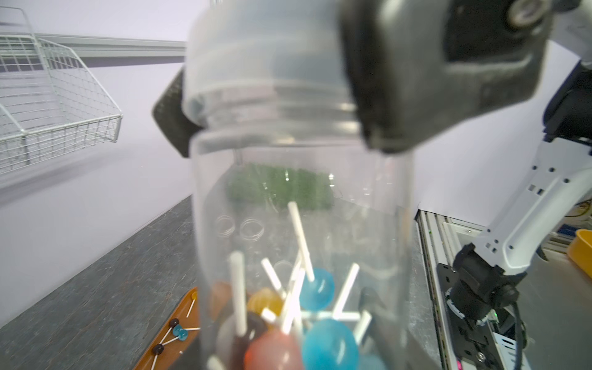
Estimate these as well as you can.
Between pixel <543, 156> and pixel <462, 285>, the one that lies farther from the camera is pixel <462, 285>.
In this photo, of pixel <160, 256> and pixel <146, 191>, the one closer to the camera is pixel <160, 256>.
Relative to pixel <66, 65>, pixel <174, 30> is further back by 17 cm.
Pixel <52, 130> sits 26 cm from the camera.
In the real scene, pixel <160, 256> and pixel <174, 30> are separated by 52 cm, point to point.
